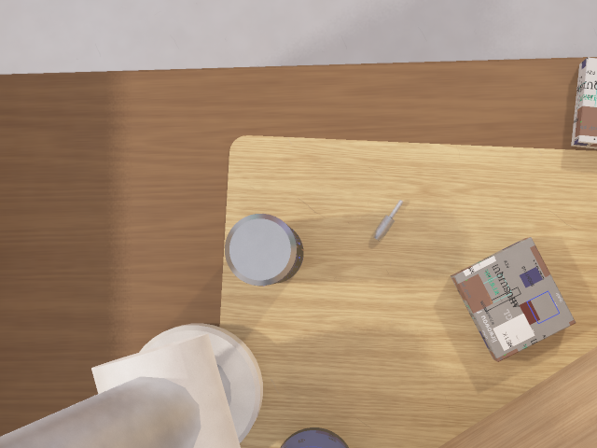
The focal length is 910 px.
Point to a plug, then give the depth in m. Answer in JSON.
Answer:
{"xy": [386, 223], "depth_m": 0.784}

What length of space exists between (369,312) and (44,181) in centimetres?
31.1

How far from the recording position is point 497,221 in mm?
789

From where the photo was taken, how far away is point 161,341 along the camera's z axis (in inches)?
30.02

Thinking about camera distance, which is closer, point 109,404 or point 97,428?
point 97,428

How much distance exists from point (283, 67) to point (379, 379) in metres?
0.285

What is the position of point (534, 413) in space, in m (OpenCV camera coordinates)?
(0.182, 0.146, 0.703)

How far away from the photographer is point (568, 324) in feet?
2.478

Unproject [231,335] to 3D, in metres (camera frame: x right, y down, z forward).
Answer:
(-0.057, 0.095, 0.775)

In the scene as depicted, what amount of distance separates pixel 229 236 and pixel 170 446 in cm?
17.1

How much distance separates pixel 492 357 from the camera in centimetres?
77.4

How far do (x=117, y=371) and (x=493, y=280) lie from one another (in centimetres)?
32.3

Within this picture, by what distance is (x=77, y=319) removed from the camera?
2.636ft

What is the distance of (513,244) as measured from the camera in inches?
30.87

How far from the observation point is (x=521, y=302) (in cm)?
75.8

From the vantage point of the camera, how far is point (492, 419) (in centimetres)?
76.0

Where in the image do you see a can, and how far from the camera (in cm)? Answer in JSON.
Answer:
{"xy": [263, 250], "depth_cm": 66.3}

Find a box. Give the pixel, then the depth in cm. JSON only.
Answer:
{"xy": [512, 299], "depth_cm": 75.9}

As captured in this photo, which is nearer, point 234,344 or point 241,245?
point 241,245

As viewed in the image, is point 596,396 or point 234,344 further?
point 234,344
